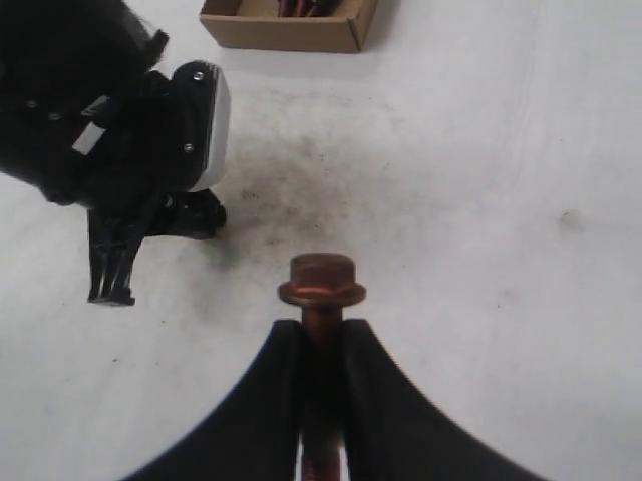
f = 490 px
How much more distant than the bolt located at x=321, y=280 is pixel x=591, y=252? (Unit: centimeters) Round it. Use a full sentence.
The depth of pixel x=591, y=252 exceeds that of the bolt located at x=321, y=280 by 21 centimetres.
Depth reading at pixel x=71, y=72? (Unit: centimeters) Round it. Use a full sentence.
Pixel x=71, y=72 sits 22 centimetres from the camera.
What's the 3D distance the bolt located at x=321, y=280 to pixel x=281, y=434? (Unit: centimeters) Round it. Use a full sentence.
A string stretched from the bolt located at x=321, y=280 to pixel x=281, y=434 would measure 4 centimetres.
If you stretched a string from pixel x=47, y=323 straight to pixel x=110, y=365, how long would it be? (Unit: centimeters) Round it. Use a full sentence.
The distance separating pixel x=47, y=323 and pixel x=110, y=365 is roughly 8 centimetres.
